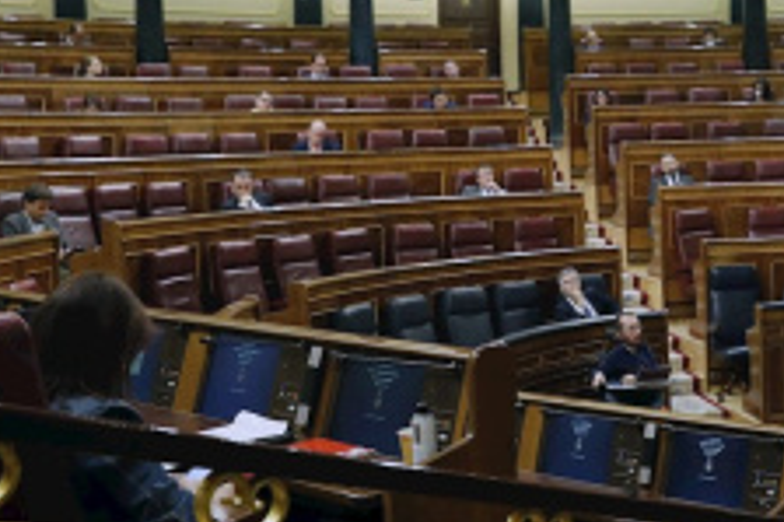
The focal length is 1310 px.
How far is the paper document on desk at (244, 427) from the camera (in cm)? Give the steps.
Endpoints: (200, 433), (288, 423)
Physical size ≈ 21.5 cm
Apparent size = √((288 − 200)² + (433 − 423)²) = 89 px
Distance = focal length × physical size / apparent size = 1310 × 21.5 / 89 = 316.5 cm
